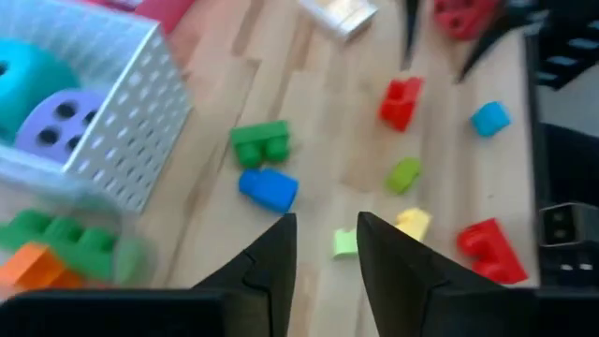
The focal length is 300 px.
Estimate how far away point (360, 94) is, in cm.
39.3
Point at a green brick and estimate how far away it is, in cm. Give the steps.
Pixel: (260, 139)
Endpoints: (235, 149), (288, 140)
Span in pixels = √((288 - 235)² + (149 - 140)²) = 54 px
Real span ≈ 5.7 cm
Distance from the camera = focal length × real span / span in pixels = 300 × 5.7 / 54 = 31.7 cm
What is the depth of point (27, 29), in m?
0.300
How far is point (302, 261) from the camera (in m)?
0.309
